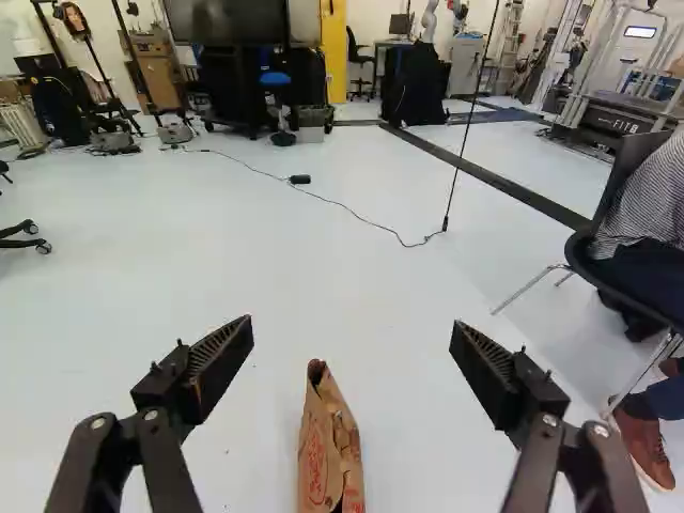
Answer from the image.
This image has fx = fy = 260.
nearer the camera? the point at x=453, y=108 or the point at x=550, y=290 The point at x=550, y=290
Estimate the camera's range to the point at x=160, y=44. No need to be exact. 3.7 metres
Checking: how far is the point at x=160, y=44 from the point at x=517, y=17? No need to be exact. 6.9 metres
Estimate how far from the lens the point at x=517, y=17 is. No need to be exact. 5.2 metres
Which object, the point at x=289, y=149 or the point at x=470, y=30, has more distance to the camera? The point at x=470, y=30
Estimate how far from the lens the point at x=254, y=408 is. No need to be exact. 0.9 metres
